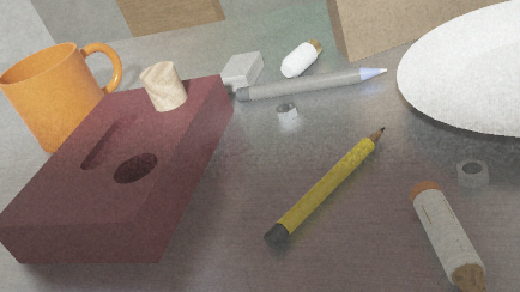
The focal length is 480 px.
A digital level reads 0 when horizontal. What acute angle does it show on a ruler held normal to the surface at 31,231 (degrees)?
2°
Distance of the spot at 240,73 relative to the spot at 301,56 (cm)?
6 centimetres
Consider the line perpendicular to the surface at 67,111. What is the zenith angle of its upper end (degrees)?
90°
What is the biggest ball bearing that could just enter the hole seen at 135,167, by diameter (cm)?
3 centimetres
